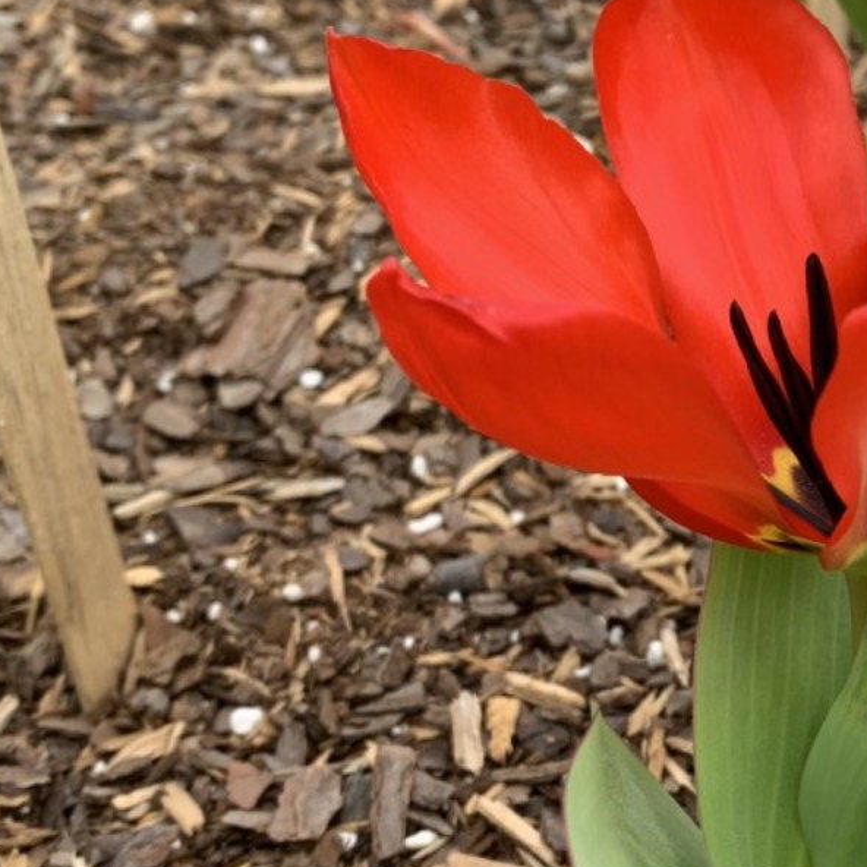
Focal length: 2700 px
Prompt: At what distance from the camera does the black stamen at (x=798, y=397) appear in metres? Leave out the unit.
Response: 0.30

Prompt: What's the biggest dimension of the black stamen at (x=798, y=397) in metres? Leave out the unit.
Response: 0.03

